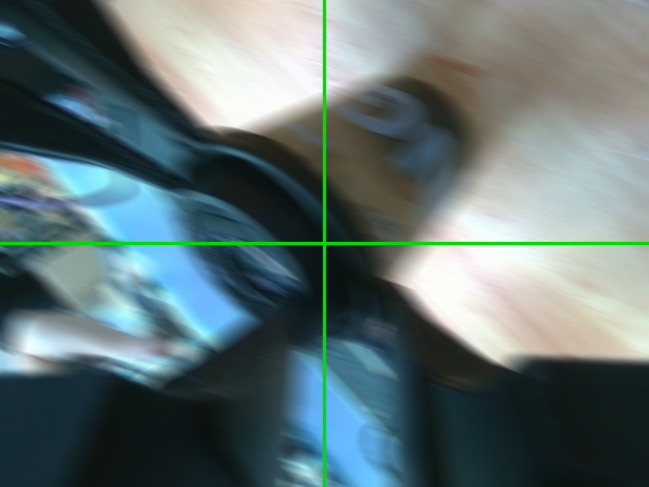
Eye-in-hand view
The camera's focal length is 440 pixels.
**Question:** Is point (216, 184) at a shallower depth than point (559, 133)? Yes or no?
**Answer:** yes

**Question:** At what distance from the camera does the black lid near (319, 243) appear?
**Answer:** 12.7 centimeters or so.

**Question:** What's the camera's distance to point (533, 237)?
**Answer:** Approximately 19.2 centimeters.

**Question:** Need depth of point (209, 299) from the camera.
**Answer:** That's 63.2 centimeters.

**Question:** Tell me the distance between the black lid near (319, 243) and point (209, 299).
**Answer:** My estimate is 53.7 centimeters.

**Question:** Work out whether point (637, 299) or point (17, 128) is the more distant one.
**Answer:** Point (637, 299) is the more distant one.

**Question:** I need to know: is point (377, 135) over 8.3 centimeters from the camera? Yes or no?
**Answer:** yes

